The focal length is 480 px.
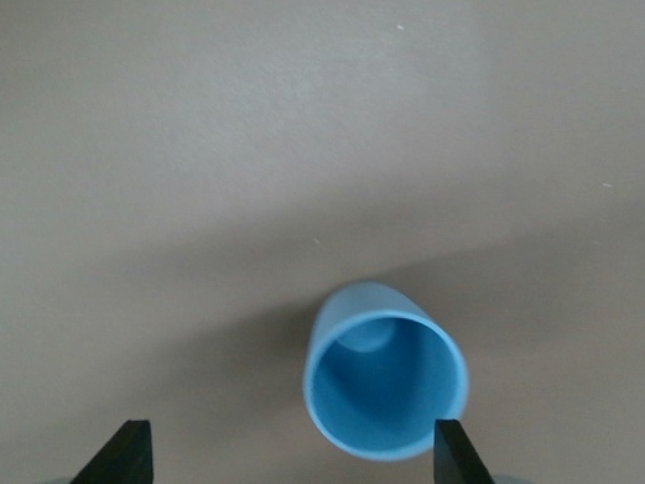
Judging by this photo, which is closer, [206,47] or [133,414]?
[206,47]

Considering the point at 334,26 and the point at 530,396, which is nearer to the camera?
the point at 334,26

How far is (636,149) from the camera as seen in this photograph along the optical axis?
324mm

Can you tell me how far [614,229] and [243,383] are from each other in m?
0.28

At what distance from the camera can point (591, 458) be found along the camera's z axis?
0.36 metres

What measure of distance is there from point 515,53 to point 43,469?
438 mm

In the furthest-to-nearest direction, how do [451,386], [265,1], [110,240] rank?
[110,240]
[265,1]
[451,386]

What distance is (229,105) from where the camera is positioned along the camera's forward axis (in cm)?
30.7

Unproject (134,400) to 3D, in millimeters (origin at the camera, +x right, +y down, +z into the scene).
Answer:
(-134, 113, 339)

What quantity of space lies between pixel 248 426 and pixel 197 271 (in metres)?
0.12

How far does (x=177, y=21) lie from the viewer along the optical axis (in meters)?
0.30

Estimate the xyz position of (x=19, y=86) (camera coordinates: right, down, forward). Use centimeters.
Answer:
(-18.9, -9.7, 29.9)

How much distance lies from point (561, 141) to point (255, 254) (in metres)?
0.22

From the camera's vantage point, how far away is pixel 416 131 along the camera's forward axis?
0.32 metres

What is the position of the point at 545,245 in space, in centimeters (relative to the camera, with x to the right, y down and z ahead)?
(15.6, 0.3, 33.3)

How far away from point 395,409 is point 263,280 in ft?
0.40

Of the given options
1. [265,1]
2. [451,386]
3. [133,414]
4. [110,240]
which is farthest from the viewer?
[133,414]

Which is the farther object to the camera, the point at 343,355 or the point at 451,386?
the point at 343,355

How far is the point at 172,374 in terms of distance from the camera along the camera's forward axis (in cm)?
33.7

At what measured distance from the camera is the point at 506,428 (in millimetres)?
357

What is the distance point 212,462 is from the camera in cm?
35.0

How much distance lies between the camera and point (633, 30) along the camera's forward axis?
310 millimetres

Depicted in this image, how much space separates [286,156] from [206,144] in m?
0.05
